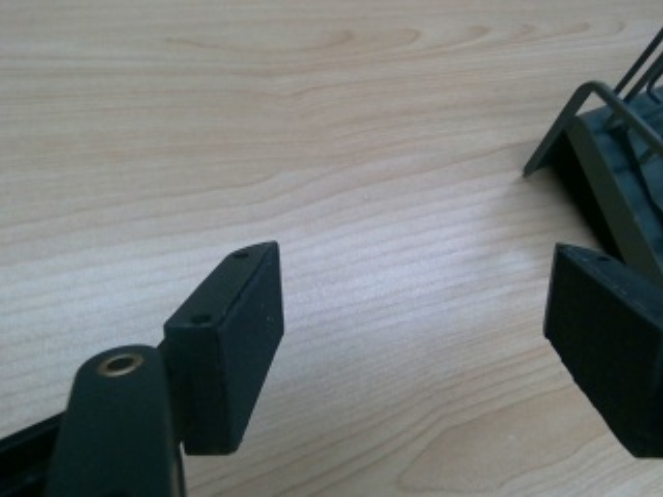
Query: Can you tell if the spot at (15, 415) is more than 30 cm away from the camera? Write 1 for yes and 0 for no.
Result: 0
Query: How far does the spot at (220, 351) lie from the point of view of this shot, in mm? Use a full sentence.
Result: Relative to the camera, the spot at (220, 351) sits at a depth of 68 mm.
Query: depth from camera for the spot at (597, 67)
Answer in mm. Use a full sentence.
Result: The estimated depth of the spot at (597, 67) from the camera is 275 mm.
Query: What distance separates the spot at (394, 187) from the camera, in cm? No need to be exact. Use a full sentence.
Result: From the viewpoint of this photo, the spot at (394, 187) is 20 cm away.
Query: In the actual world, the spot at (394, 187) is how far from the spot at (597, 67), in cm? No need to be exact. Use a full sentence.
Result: Taking depth into account, the spot at (394, 187) and the spot at (597, 67) are 18 cm apart.
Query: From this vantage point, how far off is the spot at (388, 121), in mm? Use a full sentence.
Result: Seen from the camera, the spot at (388, 121) lies at a depth of 224 mm.
